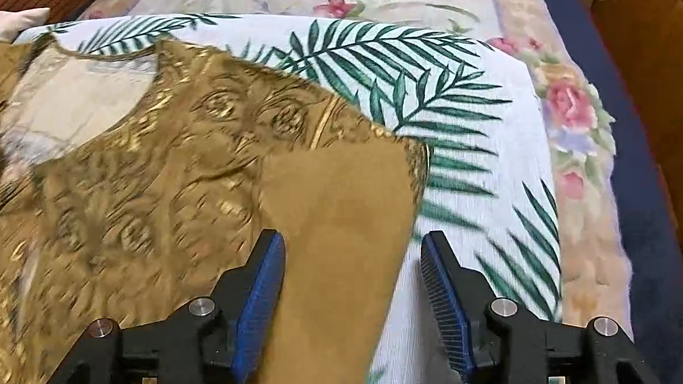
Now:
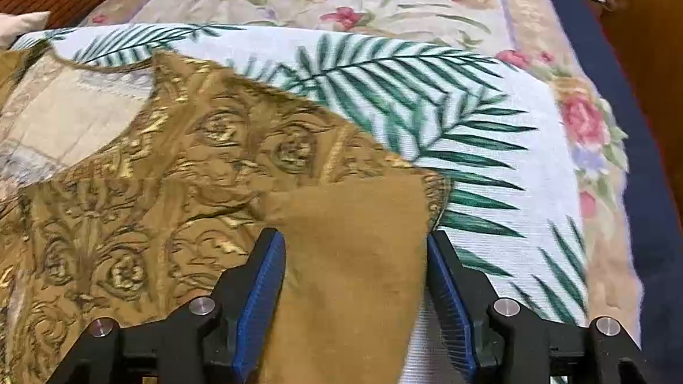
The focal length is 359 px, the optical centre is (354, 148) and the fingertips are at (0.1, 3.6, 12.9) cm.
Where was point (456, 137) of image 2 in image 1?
[435, 108]
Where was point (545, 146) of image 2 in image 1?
[519, 117]
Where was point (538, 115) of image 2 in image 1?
[513, 89]
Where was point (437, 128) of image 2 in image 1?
[418, 101]
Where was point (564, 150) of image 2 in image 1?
[538, 119]
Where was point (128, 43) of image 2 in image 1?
[130, 33]
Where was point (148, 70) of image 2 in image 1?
[151, 56]
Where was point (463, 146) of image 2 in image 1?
[441, 117]
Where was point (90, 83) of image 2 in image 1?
[96, 71]
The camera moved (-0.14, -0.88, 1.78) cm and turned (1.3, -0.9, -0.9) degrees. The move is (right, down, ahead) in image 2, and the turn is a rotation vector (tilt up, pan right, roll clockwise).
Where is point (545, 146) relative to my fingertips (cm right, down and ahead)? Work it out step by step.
In image 1: (519, 117)
Lens distortion: too large to triangulate
Depth ~ 14.0 cm
Right of the camera ~ 8.3 cm
Down from the camera ~ -0.1 cm
Offset = (right, down, depth) - fingertips = (8.3, -0.1, 14.0) - (0.1, 3.6, 12.9) = (8.2, -3.7, 1.1) cm
Between the fingers? no
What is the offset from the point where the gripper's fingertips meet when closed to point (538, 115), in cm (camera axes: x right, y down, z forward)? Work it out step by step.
In image 1: (513, 89)
Lens distortion: too large to triangulate
Depth ~ 15.1 cm
Right of the camera ~ 8.6 cm
Down from the camera ~ -1.5 cm
Offset = (right, down, depth) - fingertips = (8.6, -1.5, 15.1) - (0.1, 3.6, 12.9) = (8.5, -5.1, 2.2) cm
Between the fingers? no
